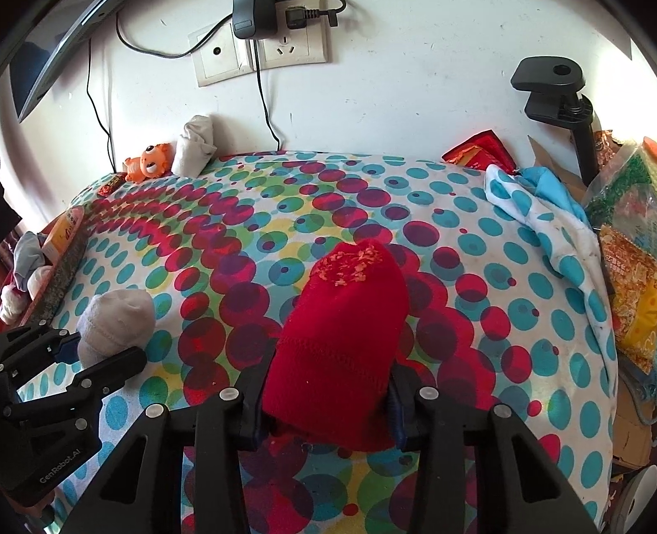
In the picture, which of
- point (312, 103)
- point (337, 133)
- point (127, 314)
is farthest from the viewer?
point (337, 133)

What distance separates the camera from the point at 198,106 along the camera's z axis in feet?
0.886

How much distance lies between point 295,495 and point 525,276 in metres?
0.198

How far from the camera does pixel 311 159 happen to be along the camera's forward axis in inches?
11.22

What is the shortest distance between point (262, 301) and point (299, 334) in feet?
0.258

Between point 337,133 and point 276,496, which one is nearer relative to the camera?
point 276,496

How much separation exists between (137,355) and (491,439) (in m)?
0.178

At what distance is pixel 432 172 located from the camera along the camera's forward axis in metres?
0.250

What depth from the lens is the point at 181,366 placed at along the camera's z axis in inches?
5.03

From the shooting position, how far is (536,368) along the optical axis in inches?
4.09

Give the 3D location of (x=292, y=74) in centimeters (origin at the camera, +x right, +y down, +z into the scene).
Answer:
(-4.1, -21.9, 23.0)

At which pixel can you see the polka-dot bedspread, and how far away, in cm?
(475, 288), 14.7 cm

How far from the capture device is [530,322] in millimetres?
125

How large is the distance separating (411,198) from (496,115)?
6.30 inches

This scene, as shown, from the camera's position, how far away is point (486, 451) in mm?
52

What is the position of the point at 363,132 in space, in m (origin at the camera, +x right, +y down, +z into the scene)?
(0.041, -0.159, 0.273)

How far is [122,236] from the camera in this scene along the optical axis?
23.5cm

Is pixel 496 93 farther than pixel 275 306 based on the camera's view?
Yes
